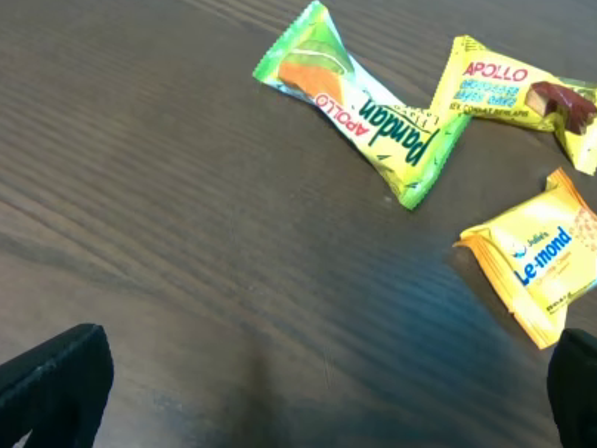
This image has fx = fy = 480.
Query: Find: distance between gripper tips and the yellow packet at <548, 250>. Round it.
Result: About 6 inches.
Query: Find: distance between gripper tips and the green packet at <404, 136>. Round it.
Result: About 6 inches.
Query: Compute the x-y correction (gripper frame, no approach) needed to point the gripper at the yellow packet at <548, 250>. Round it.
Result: Right: 4 inches; down: 2 inches.
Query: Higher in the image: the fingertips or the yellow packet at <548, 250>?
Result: The yellow packet at <548, 250>.
